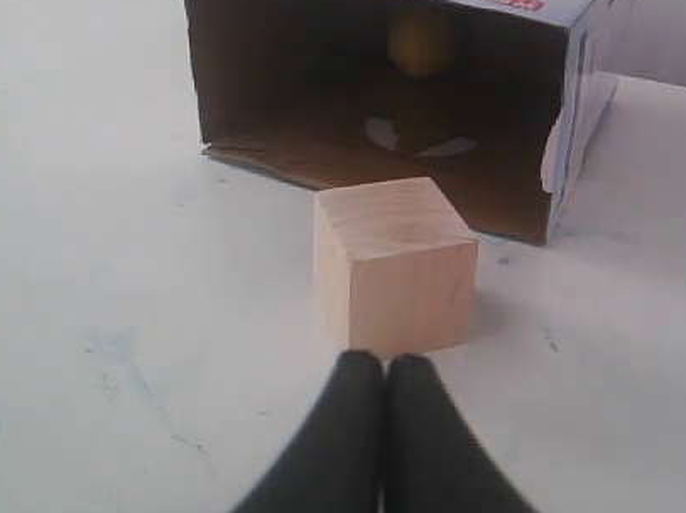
Where along the depth axis is the box seen at <353, 46>, counting from the camera?
1) 33.9 centimeters
2) 66.7 centimeters
Answer: 2)
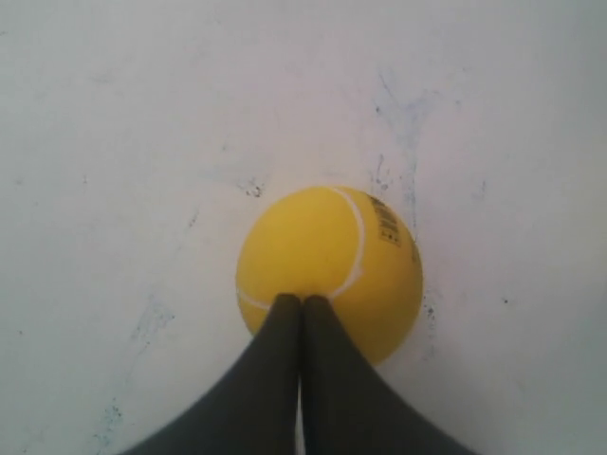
Where along the depth axis is the spot at <113, 250>, counting from the camera?
1) 17.0 centimeters
2) 27.5 centimeters
Answer: 1)
